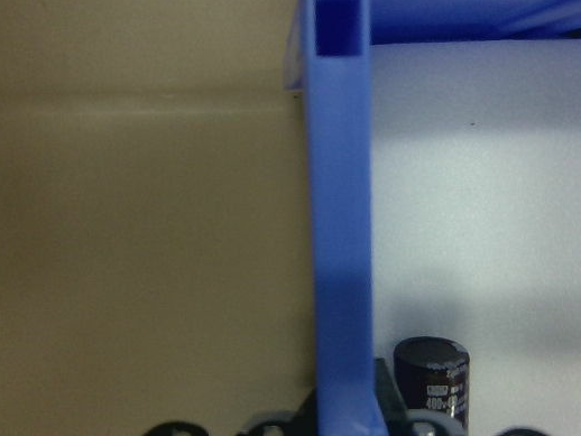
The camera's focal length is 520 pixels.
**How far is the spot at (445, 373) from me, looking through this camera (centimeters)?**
Approximately 20.4cm.

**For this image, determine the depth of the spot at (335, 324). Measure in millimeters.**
Approximately 101mm.

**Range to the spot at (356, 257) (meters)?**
Approximately 0.098m.

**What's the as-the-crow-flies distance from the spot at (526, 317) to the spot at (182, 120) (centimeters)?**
Approximately 17.5cm.

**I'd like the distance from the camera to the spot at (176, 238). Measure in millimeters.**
Approximately 235mm.

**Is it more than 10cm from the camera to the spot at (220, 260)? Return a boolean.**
True

